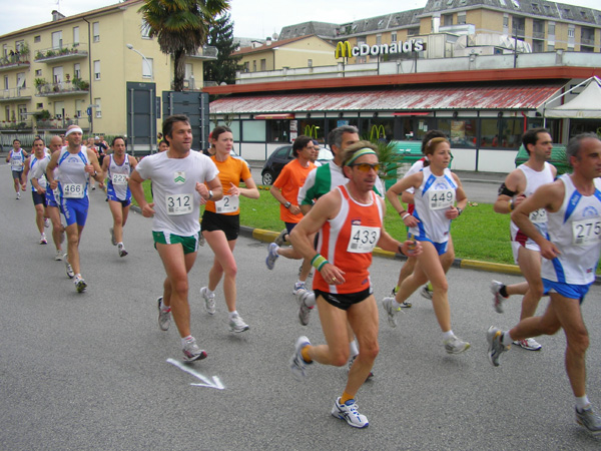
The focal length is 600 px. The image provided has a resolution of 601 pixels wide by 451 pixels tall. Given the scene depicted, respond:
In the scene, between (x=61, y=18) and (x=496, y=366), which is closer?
(x=496, y=366)

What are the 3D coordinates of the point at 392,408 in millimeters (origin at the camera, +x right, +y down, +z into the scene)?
(645, 1286, 4242)

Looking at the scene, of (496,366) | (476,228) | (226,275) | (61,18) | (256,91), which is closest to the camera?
(496,366)

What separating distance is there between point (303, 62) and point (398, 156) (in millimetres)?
58905

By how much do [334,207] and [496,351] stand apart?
6.22ft

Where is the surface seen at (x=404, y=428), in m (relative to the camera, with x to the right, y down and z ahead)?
(0.67, 1.32, 3.92)

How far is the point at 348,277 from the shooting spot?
3.97m

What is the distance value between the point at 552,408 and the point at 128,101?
15178 mm

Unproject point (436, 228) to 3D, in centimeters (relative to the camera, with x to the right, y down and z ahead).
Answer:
(126, 2, 561)

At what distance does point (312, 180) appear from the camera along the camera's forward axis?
573 centimetres

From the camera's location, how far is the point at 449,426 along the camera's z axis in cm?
395

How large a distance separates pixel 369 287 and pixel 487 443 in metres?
1.21

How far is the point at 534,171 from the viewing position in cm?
549

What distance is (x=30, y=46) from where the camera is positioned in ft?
211

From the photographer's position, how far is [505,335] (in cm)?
466

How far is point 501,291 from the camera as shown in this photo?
19.6 feet

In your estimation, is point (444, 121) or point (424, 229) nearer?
point (424, 229)

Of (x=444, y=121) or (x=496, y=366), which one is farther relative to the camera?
(x=444, y=121)

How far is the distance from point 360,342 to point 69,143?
20.4ft

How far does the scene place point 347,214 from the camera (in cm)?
393

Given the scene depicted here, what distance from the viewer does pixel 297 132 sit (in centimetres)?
3862

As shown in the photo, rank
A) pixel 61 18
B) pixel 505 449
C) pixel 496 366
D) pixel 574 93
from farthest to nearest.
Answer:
pixel 61 18 → pixel 574 93 → pixel 496 366 → pixel 505 449

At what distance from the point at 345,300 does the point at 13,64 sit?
71.2m
